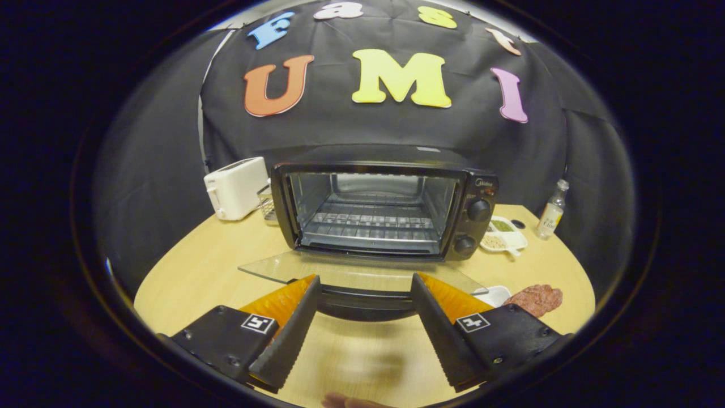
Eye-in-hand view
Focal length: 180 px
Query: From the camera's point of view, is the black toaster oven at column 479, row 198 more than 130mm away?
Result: yes
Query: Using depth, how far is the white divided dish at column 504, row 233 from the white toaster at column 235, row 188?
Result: 72.6cm
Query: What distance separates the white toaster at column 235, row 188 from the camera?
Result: 41.1cm
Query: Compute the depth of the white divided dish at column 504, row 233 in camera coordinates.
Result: 35.5cm
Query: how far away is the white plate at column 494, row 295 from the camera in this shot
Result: 19.0cm
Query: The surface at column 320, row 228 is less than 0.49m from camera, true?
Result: yes
